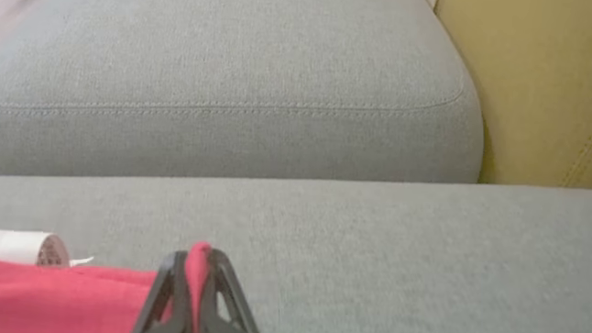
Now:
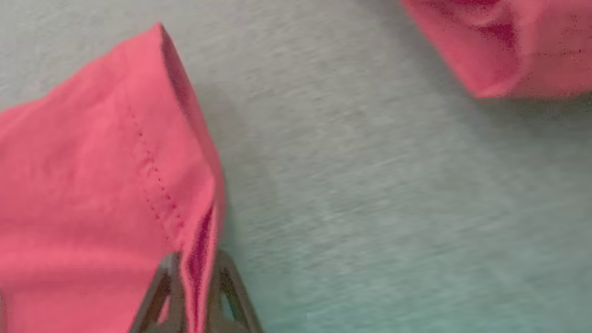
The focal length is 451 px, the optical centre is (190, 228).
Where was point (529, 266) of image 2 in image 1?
out of view
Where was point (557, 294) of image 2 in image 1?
out of view
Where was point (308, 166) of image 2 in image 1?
out of view
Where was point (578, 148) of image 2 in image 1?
out of view
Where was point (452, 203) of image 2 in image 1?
out of view
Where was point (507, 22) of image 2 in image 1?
out of view
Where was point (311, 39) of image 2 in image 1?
out of view
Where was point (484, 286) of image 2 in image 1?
out of view
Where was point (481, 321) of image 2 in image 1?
out of view
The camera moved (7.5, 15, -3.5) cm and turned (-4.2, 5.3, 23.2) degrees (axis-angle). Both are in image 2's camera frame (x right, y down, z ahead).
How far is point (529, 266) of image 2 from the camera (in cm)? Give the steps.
In image 1: out of view, so can't triangulate
Depth by eye ≈ 9.2 cm
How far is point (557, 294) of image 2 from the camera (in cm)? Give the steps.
In image 1: out of view, so can't triangulate
Depth by eye ≈ 8.8 cm
